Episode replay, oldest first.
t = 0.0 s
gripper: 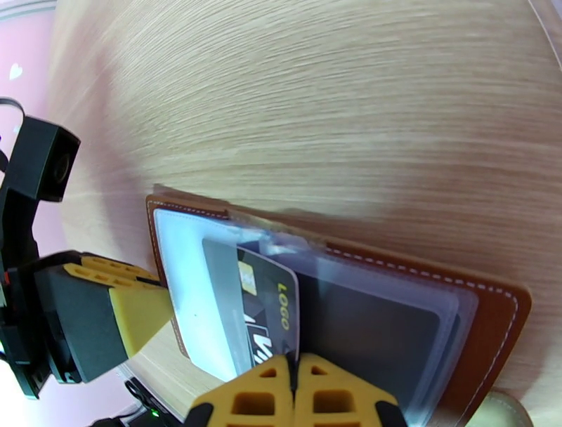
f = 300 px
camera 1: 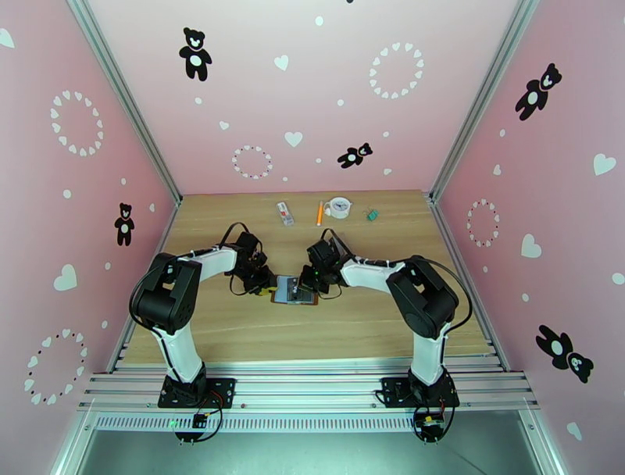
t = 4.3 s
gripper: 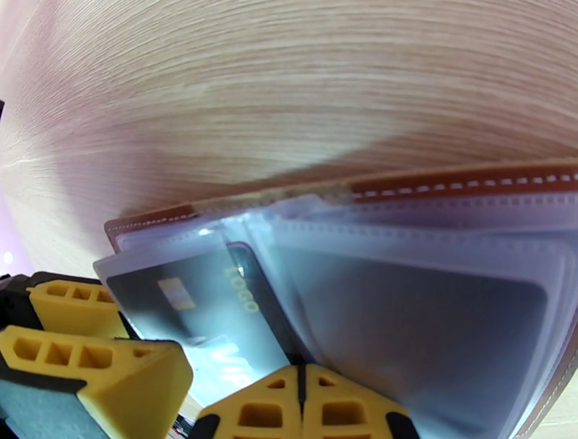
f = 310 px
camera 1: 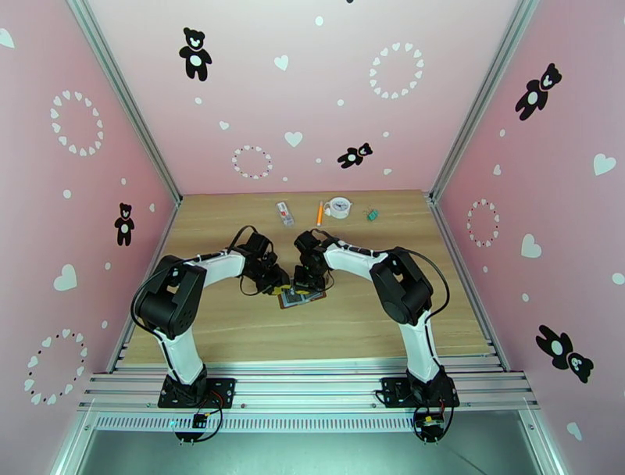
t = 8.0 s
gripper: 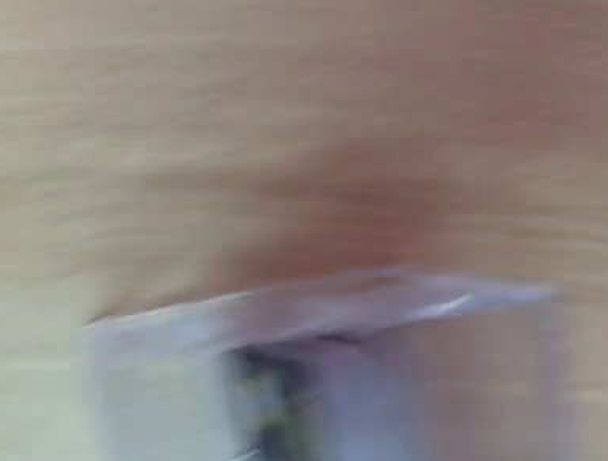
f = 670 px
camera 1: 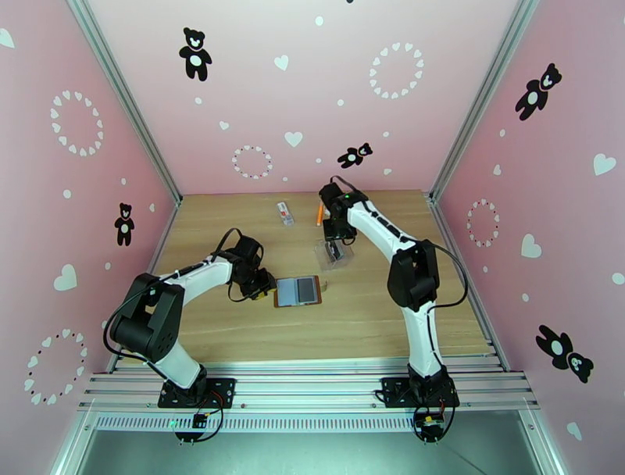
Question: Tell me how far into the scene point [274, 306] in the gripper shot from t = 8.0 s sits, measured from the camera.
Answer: 185 mm

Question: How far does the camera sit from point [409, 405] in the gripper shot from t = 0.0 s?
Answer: 74 mm

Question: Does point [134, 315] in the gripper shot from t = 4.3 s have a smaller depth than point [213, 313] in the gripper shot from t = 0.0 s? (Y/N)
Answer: Y

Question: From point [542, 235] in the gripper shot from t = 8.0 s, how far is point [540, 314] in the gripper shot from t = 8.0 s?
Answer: 23 mm

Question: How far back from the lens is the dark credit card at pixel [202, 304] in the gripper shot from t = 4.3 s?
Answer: 81 mm

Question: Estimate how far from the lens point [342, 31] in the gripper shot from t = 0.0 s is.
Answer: 64 mm

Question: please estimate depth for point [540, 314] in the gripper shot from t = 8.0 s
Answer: 182 mm

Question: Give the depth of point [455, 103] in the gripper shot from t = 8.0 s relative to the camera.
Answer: 181 mm

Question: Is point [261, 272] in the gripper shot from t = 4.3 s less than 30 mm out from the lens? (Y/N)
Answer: N

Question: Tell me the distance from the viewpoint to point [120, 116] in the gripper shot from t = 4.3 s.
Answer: 76 mm

